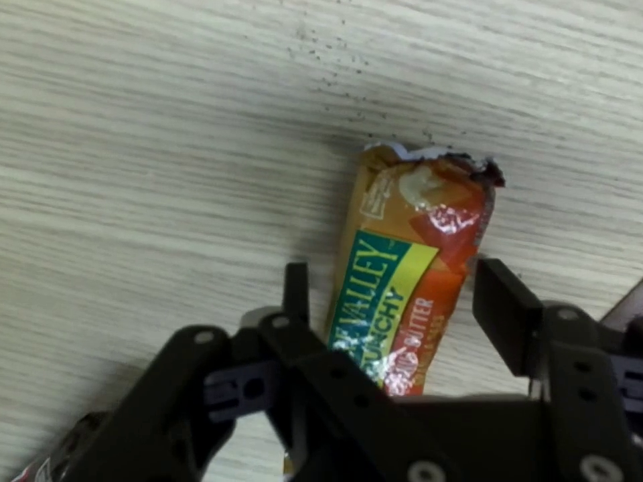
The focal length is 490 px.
Could you work out the distance between the surface at (197, 260) and the bar at (404, 271) (millimetres)? Answer: Roughly 76mm in a straight line.
Depth reading at the bar at (404, 271) (millimetres)? Answer: The camera is 148mm from the bar at (404, 271).
So how far away from us is the surface at (323, 247) in this picture (millimetres)? Answer: It's about 175mm away.
Camera distance of the surface at (639, 276) (millimetres)? Answer: It's about 176mm away.
Which of the two, the surface at (535, 44) or the surface at (197, 260), is further from the camera? Answer: I think the surface at (197, 260).
How far off is the surface at (227, 183) from whoever took this picture (millimetres)? Answer: About 168mm.
What's the distance to the surface at (554, 273) from the camera position (millimetres)? Answer: 176mm, roughly.
